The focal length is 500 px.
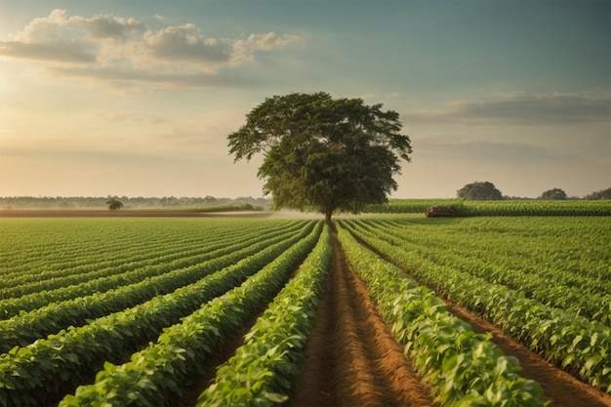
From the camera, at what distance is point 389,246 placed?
93.7ft

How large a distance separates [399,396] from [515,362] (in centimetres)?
256

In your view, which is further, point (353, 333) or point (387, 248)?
point (387, 248)

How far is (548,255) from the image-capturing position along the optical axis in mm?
25562

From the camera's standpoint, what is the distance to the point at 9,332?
10.5 m

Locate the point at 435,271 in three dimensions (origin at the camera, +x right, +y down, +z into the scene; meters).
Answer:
(4.67, 2.45, 18.11)

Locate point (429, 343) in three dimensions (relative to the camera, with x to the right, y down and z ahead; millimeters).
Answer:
(1964, 2203, 7969)

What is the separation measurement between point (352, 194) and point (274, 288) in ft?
137

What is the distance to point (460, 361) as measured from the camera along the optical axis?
20.7 feet

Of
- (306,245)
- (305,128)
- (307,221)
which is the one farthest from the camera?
(307,221)

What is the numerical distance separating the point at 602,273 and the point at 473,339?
48.2ft

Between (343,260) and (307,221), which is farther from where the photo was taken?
(307,221)

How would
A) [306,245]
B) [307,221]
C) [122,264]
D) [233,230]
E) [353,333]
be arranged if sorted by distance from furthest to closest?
[307,221]
[233,230]
[306,245]
[122,264]
[353,333]

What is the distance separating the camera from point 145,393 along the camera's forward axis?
666 cm

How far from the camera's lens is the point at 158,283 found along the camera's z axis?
56.3 ft

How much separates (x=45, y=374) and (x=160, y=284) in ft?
29.1

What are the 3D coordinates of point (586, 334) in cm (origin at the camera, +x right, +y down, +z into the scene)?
(507, 236, 912)

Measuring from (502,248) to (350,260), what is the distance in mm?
10365

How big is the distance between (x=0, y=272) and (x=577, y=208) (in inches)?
2705

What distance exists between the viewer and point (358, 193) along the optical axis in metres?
56.1

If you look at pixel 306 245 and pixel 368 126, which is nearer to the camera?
pixel 306 245

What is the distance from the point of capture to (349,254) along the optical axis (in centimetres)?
2603

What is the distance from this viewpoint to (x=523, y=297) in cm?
1223
